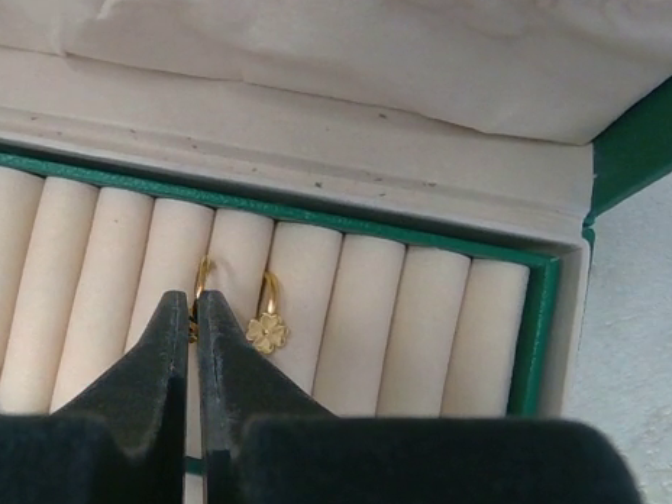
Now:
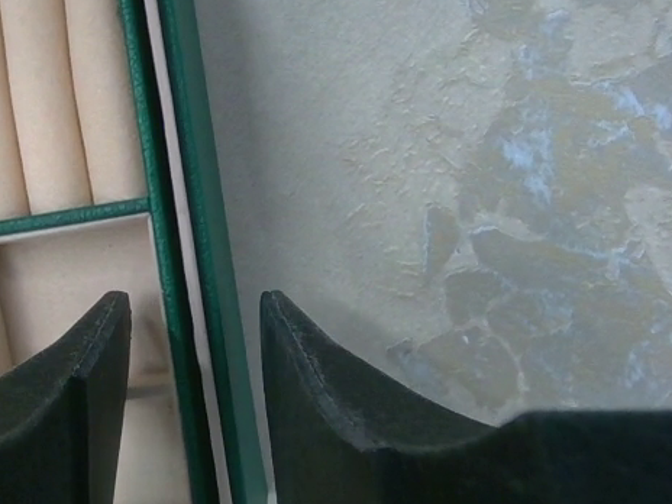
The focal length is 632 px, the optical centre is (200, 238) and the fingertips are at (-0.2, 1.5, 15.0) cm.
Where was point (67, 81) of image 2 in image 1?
[449, 384]
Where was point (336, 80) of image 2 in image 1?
[596, 401]
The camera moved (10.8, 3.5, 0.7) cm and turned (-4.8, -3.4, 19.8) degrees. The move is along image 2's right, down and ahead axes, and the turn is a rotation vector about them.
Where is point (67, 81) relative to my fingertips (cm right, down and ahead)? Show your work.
In image 1: (449, 384)
Lens distortion: small
Without the rotation = (449, 384) rotated by (4.8, 3.4, -19.8) degrees = (517, 233)
Parallax in x = 517 - 67 = 450 px
Pixels from centre = 517 - 200 = 317 px
Depth = (focal length * move right - pixels from centre * move ahead) / parallax = (632 * 10.8 - 317 * 0.7) / 450 = (6825.6 - 221.9) / 450 = 6603.7 / 450 = 14.7 cm
Right of the camera = (x - centre x) * depth / focal length = (67 - 200) * 14.7 / 632 = -3.1 cm
Down from the camera = (y - centre y) * depth / focal length = (81 - 238) * 14.7 / 632 = -3.7 cm
From the fingertips = (right, down, depth) - fingertips = (-3.1, -3.7, 14.7) - (-0.2, 1.5, 15.0) = (-2.9, -5.2, -0.3) cm
Would closing now pinch that exact spot? no
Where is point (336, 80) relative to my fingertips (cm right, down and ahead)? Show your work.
In image 1: (596, 401)
Lens distortion: small
Without the rotation = (596, 401) rotated by (4.8, 3.4, -19.8) degrees = (670, 198)
Parallax in x = 670 - 336 = 334 px
Pixels from centre = 670 - 200 = 470 px
Depth = (focal length * move right - pixels from centre * move ahead) / parallax = (632 * 10.8 - 470 * 0.7) / 334 = (6825.6 - 329) / 334 = 6496.6 / 334 = 19.5 cm
Right of the camera = (x - centre x) * depth / focal length = (336 - 200) * 19.5 / 632 = 4.2 cm
Down from the camera = (y - centre y) * depth / focal length = (80 - 238) * 19.5 / 632 = -4.9 cm
From the fingertips = (right, down, depth) - fingertips = (4.2, -4.9, 19.5) - (-0.2, 1.5, 15.0) = (4.4, -6.4, 4.5) cm
Would closing now pinch that exact spot? no
